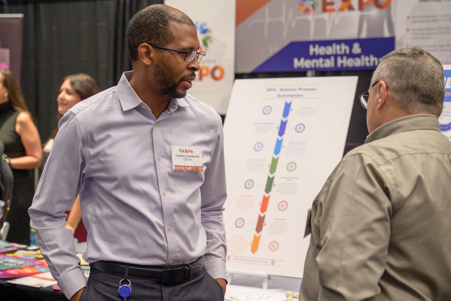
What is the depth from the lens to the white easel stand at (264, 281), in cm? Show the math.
Edges: (227, 274), (268, 281)
Actual size parallel to the image plane ≈ 25.4 cm
Size in pixels = sqrt((268 - 227)^2 + (281 - 274)^2) = 42 px
Focal length ≈ 450 px
Distance from the camera = focal length * actual size / size in pixels = 450 * 25.4 / 42 = 272.1 cm
